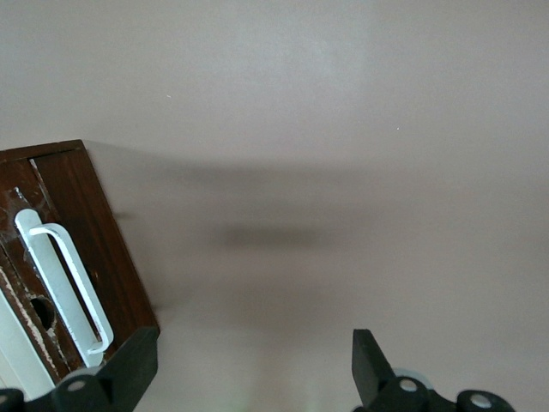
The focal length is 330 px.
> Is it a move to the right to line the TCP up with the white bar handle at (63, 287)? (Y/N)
N
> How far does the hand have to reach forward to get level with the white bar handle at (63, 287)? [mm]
210 mm
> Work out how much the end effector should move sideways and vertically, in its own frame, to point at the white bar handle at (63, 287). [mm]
234 mm to the left; 72 mm down
